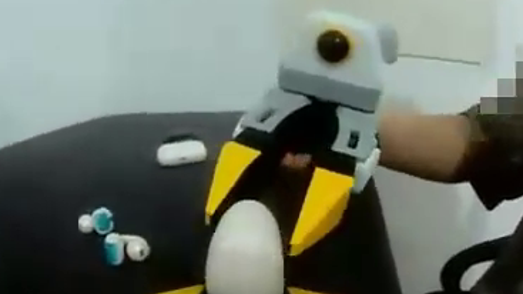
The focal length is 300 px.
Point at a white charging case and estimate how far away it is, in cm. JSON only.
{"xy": [245, 266], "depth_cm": 9.6}
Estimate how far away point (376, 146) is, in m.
0.18
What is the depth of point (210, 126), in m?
0.57
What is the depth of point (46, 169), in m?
0.34
